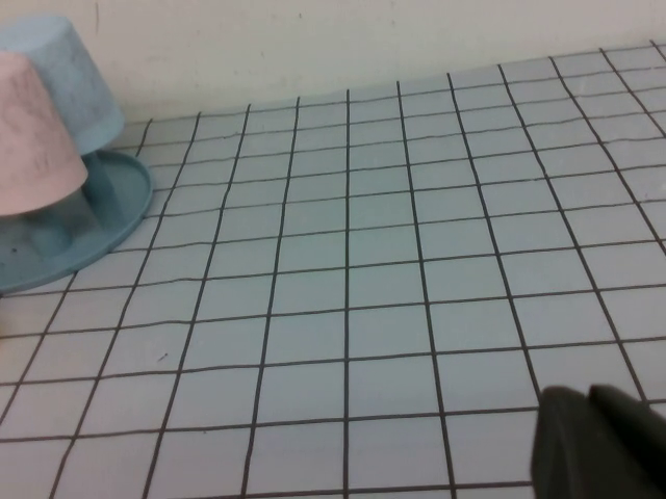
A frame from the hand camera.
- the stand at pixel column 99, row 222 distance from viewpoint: 42.5 centimetres
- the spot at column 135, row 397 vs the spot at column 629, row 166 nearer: the spot at column 135, row 397
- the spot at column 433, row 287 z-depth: 35.2 centimetres
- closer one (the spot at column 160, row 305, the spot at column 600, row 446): the spot at column 600, row 446
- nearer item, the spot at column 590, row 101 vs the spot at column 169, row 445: the spot at column 169, row 445
